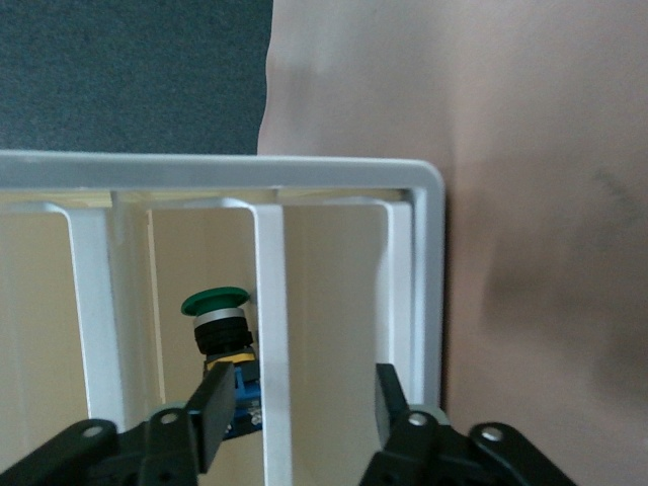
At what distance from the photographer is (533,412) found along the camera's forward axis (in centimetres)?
15.3

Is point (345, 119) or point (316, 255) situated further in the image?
point (316, 255)

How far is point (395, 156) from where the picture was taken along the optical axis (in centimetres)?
23.9

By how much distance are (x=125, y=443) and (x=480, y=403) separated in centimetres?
14.6

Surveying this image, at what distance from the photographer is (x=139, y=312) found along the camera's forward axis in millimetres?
182

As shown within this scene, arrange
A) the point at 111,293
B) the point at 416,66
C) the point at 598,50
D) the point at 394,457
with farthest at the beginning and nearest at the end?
the point at 416,66 > the point at 111,293 > the point at 598,50 > the point at 394,457

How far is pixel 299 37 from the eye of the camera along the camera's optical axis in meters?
0.396

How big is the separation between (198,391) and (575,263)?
137mm

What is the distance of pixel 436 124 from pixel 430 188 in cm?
3.7

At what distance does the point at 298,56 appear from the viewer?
40.1cm

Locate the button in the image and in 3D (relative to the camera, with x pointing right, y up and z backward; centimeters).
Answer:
(225, 342), at (-5.5, -5.1, -21.1)

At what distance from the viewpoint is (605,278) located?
12.5cm

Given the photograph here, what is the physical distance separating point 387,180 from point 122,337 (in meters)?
0.129

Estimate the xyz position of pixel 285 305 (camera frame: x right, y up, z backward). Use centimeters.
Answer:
(-1.8, -2.5, -17.2)

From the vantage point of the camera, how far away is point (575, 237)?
0.134 metres

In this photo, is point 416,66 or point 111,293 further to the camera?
point 416,66

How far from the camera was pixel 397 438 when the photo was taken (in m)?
0.104

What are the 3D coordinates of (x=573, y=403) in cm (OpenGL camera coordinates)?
(8.7, -5.5, -13.7)
